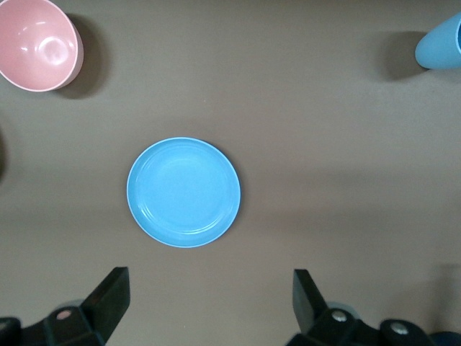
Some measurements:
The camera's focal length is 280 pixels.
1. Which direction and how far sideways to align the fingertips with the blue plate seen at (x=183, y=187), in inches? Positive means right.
-2.9
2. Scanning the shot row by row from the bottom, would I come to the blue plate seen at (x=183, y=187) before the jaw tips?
no
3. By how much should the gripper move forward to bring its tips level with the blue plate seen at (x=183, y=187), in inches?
13.5
